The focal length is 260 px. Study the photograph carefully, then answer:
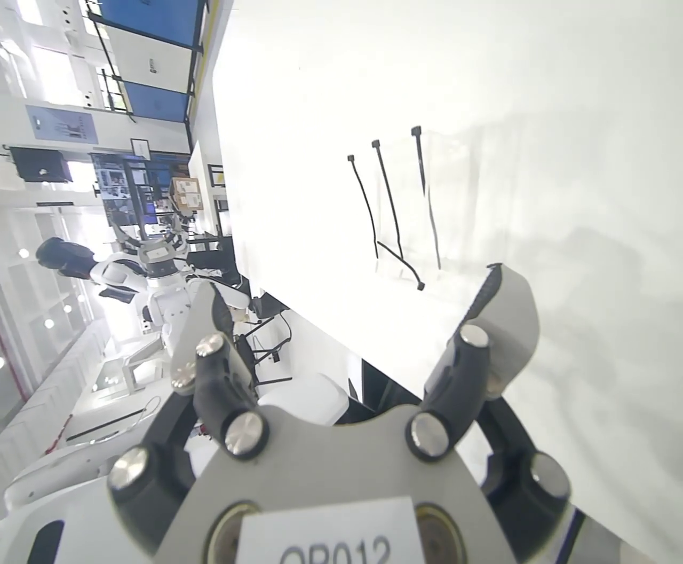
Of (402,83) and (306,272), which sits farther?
(306,272)

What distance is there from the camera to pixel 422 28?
17.0 centimetres

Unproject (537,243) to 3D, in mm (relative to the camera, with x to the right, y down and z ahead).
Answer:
(109, -15, 138)

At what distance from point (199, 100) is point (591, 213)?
475.7cm

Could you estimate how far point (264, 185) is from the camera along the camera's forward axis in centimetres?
47.4

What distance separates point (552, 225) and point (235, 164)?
67.7 cm

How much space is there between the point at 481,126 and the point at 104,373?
629.1 cm

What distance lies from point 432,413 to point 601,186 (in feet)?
0.442

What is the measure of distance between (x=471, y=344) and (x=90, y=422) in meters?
6.263

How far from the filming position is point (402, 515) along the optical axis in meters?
0.045

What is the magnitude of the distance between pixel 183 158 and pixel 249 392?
530.1 cm

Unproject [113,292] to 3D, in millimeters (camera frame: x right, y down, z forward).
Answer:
(-1490, 146, 1503)

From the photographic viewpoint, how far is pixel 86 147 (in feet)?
11.901

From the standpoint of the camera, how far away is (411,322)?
22.2cm

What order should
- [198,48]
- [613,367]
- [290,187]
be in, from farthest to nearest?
1. [198,48]
2. [290,187]
3. [613,367]

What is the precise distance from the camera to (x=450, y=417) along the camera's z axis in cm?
6.3

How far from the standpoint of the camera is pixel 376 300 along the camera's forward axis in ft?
0.841

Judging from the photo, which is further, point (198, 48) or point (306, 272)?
point (198, 48)

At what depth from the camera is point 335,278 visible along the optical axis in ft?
1.035

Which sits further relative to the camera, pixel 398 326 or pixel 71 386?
pixel 71 386

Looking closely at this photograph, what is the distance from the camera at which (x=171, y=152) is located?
4249 mm

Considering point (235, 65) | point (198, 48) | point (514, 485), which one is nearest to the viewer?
point (514, 485)

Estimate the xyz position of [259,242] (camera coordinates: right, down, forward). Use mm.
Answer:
(-201, -65, 562)
